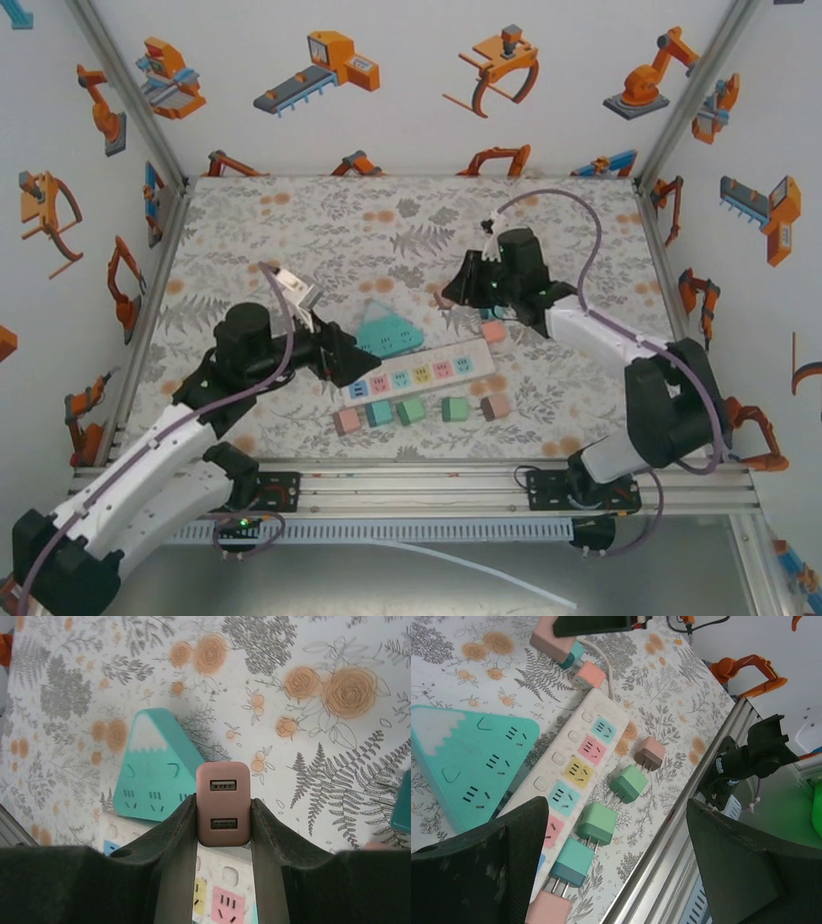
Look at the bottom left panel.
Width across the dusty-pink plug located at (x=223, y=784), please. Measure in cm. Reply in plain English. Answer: The span of the dusty-pink plug located at (x=223, y=784) from edge to edge is 2.5cm.
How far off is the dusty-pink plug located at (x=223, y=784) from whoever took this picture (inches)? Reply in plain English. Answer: Relative to the camera, the dusty-pink plug located at (x=223, y=784) sits at a depth of 5.1in.
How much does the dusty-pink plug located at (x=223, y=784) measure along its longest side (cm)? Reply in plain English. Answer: Based on the photo, the length of the dusty-pink plug located at (x=223, y=784) is estimated at 3.9cm.
